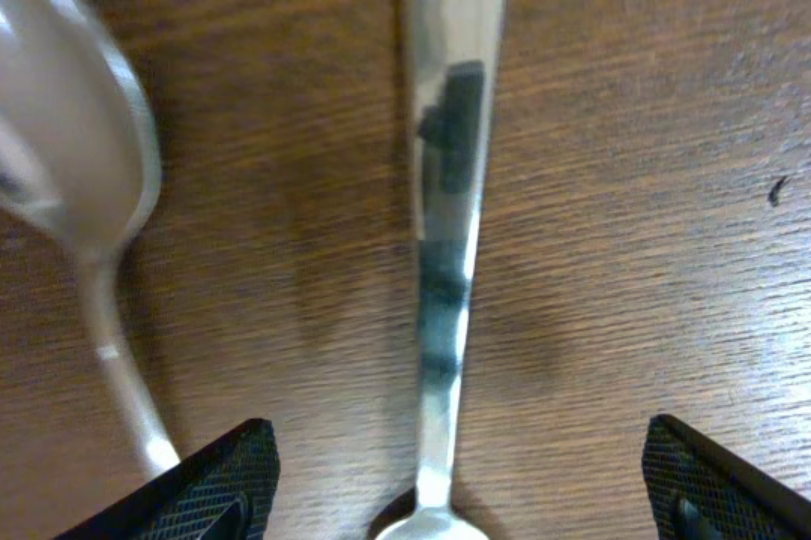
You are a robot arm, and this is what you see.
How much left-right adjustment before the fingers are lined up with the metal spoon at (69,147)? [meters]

Left: 0.077 m.

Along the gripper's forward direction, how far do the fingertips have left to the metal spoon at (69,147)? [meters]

0.025 m.

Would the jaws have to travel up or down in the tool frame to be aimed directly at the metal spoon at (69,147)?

Up.

